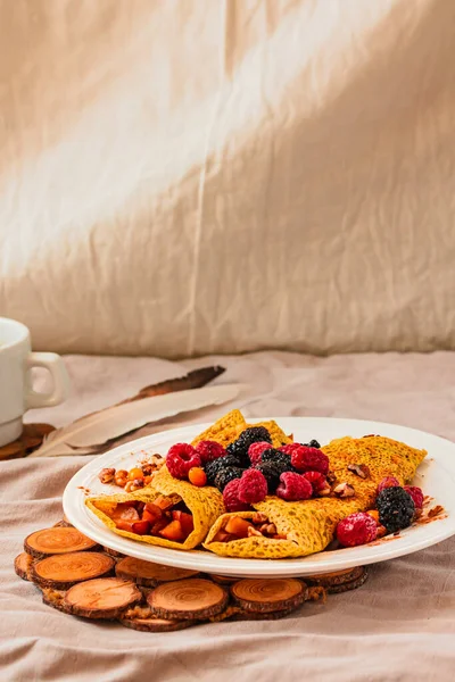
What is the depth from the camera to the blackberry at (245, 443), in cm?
113.8
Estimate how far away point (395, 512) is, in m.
1.047
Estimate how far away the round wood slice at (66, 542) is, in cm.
108.9
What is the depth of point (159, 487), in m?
1.065
